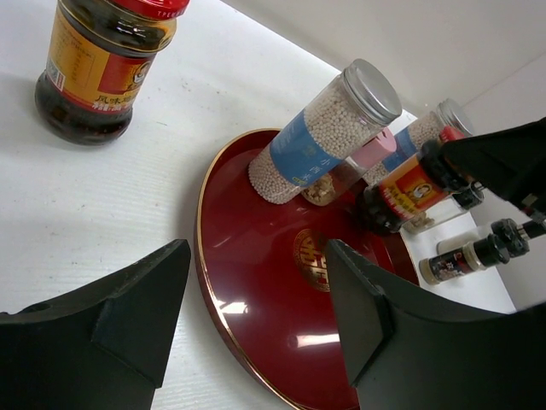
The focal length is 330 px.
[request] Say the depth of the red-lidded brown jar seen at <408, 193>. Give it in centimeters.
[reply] 35.5 cm
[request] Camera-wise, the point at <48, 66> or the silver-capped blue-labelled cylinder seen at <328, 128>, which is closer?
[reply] the point at <48, 66>
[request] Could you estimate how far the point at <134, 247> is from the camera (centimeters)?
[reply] 24.5 cm
